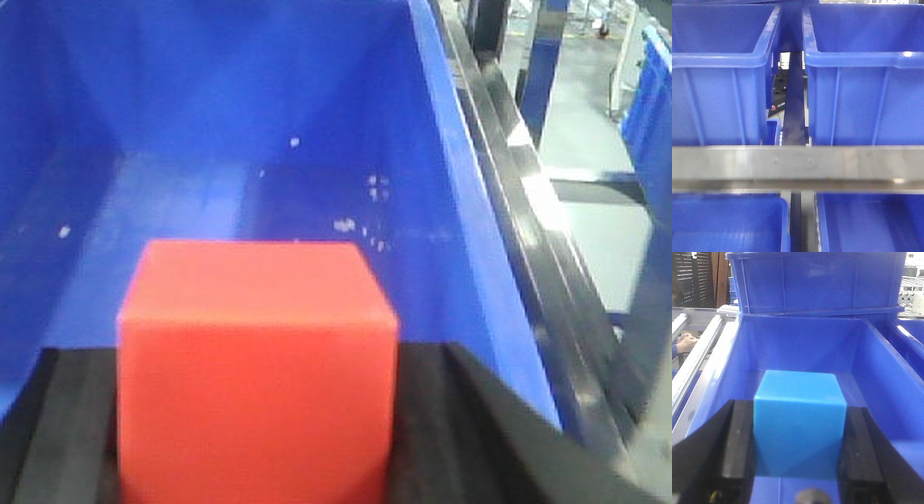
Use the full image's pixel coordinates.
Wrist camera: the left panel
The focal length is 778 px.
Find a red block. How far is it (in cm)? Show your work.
Location: (257, 395)
Edges: (118, 402), (393, 402)
Span in the image = 393 - 118 = 275 px
Real span ≈ 3.4 cm
Depth = focal length * real span / span in the image = 778 * 3.4 / 275 = 9.6 cm
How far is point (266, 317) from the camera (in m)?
0.091
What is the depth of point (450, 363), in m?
0.105
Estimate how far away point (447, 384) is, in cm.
10.2
